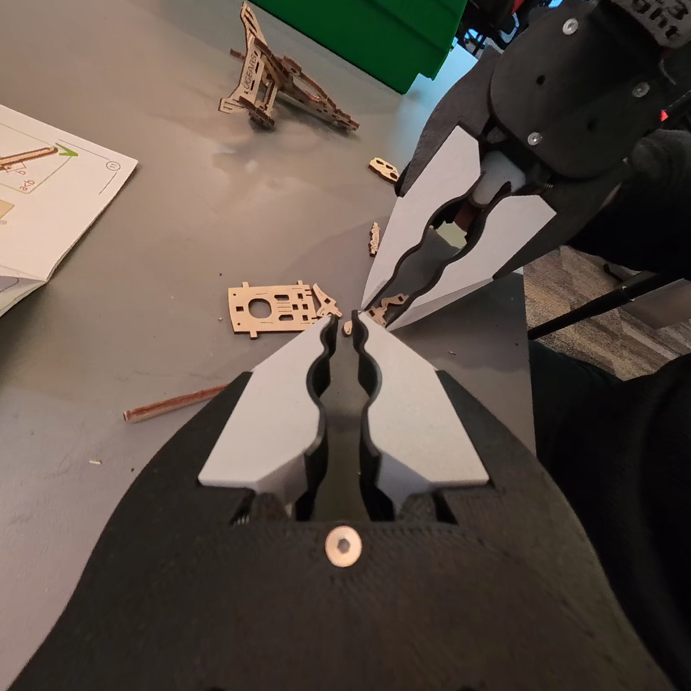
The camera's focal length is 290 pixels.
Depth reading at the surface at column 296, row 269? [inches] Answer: 7.4 in.
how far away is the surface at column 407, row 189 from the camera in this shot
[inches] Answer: 5.9 in.
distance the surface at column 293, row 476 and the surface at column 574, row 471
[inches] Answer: 8.9 in.
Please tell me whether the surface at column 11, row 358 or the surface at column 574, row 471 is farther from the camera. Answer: The surface at column 574, row 471.
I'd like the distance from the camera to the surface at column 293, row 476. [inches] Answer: 2.7 in.
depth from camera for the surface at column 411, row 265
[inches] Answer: 9.1 in.
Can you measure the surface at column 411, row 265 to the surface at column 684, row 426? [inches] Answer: 7.6 in.
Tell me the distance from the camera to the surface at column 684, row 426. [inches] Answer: 6.7 in.
